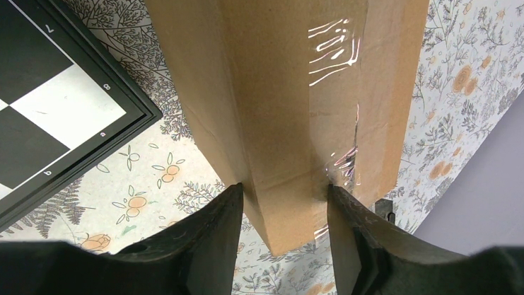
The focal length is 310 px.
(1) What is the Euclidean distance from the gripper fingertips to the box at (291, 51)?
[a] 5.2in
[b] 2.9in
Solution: b
